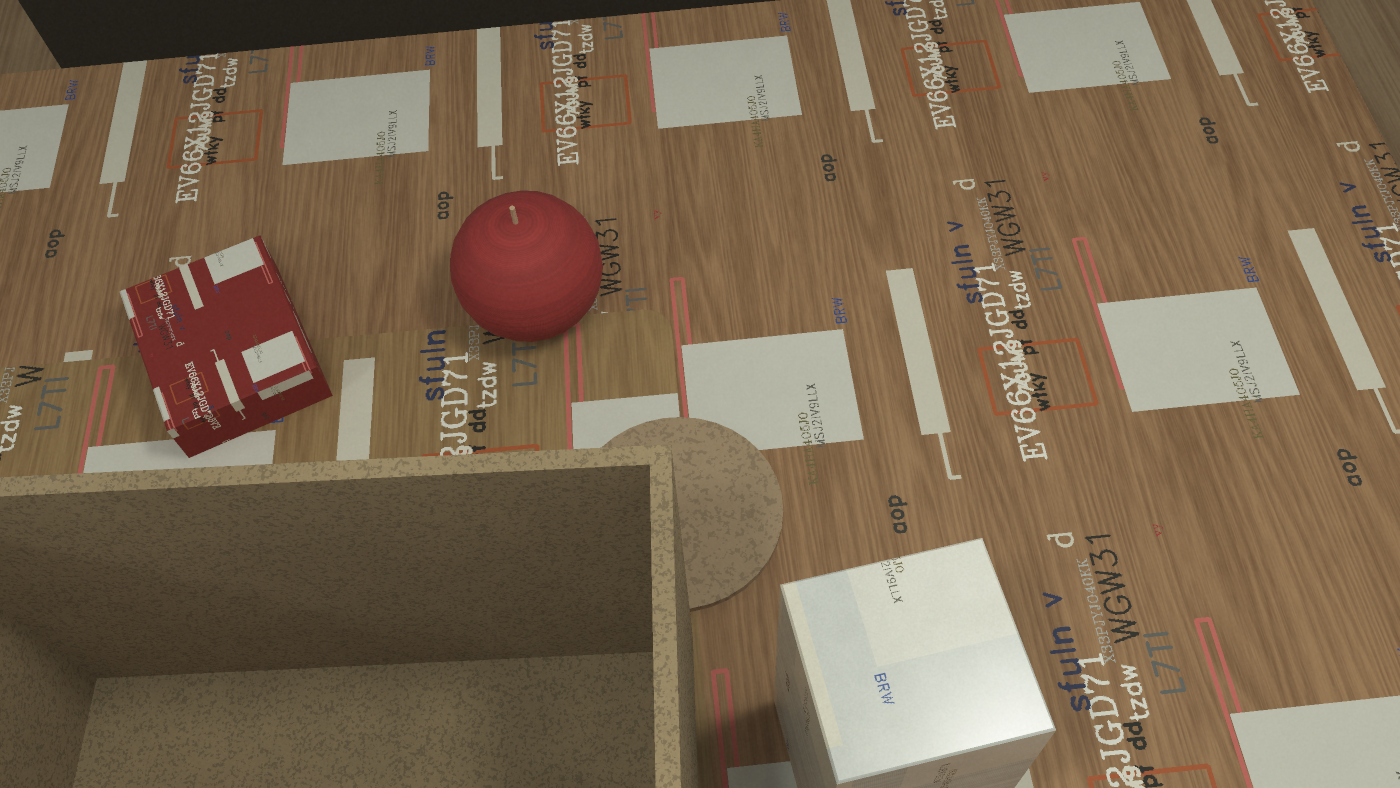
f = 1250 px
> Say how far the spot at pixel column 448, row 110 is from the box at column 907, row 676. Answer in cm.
44.4 cm
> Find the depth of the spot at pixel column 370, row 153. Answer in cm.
68.4 cm
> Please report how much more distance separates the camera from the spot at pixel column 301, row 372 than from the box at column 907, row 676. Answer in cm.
18.5 cm
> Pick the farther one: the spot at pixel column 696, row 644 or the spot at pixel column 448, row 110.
the spot at pixel column 448, row 110
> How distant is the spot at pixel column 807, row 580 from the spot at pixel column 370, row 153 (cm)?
39.8 cm
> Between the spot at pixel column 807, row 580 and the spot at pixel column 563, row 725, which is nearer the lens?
the spot at pixel column 807, row 580
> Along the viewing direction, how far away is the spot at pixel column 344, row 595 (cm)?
46.3 cm
